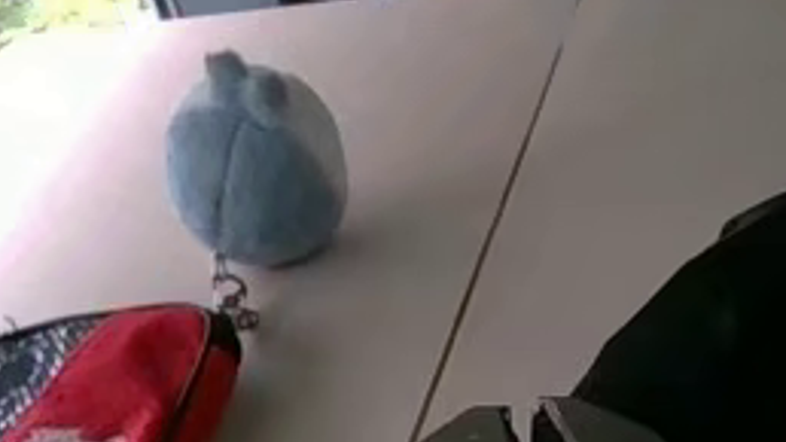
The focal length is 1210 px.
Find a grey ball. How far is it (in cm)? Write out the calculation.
Position in the image: (254, 156)
Endpoints: (166, 160), (345, 160)
Span in the image = 345 - 166 = 179 px
Actual span: about 6.6 cm
Depth = focal length * actual span / span in the image = 1210 * 6.6 / 179 = 44.6 cm
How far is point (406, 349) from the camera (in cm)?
40.8
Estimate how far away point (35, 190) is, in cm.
57.8
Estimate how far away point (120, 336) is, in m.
0.404
